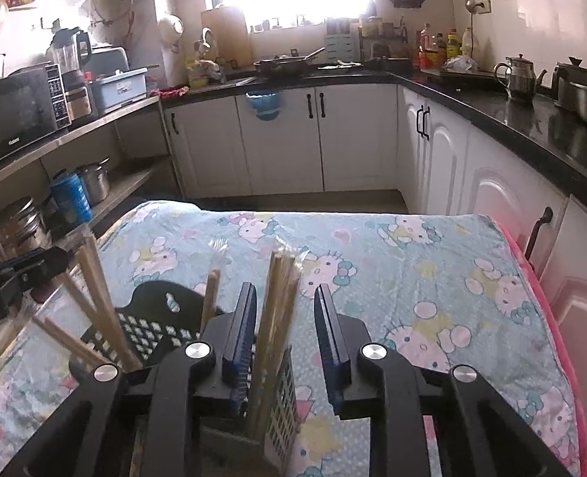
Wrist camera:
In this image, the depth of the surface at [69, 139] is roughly 0.85 meters.
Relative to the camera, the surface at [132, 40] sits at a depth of 1.44 meters.
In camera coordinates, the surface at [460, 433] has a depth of 0.05 meters.
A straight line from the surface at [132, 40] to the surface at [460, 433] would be 2.19 meters long.
